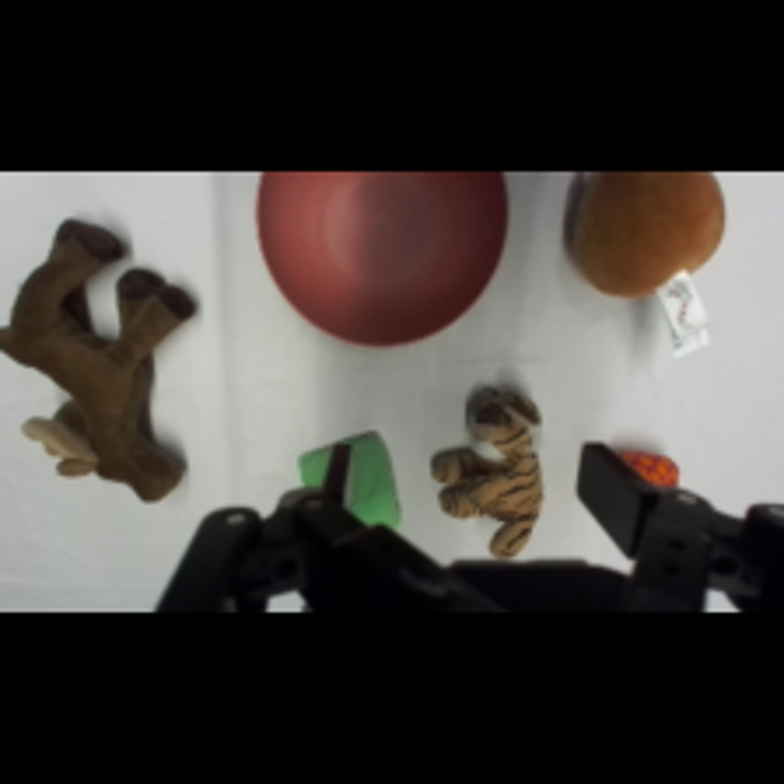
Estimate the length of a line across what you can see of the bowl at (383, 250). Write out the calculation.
Actual size ≈ 16.7 cm
Edges: (267, 259), (495, 259)
Size in the image = 495 - 267 = 228 px
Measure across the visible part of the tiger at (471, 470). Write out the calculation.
Actual size ≈ 9.7 cm
Edges: (432, 470), (540, 470)
Size in the image = 540 - 432 = 108 px
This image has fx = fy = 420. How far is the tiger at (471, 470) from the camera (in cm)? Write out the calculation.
Distance from the camera = focal length · actual size / size in the image = 420 · 9.7 / 108 = 37.7 cm
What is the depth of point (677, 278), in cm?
30.1
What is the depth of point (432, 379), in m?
0.390
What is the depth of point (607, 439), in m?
0.411
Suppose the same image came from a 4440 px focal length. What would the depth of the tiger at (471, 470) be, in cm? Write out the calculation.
Distance from the camera = focal length · actual size / size in the image = 4440 · 9.7 / 108 = 398.8 cm
